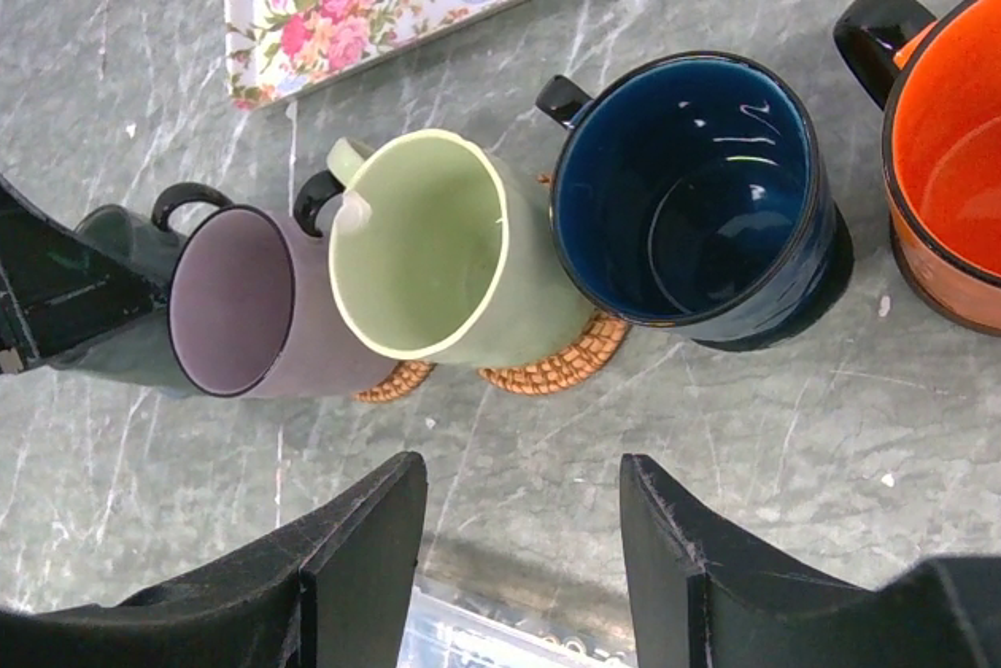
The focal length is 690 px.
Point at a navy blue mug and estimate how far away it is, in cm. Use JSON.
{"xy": [701, 231], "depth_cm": 29.8}
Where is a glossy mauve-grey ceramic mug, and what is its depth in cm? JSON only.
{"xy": [251, 353], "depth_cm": 35.1}
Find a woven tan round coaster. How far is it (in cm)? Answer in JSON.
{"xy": [402, 380], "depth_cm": 37.8}
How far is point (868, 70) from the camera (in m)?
0.217
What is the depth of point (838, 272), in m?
0.273
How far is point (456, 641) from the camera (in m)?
0.314
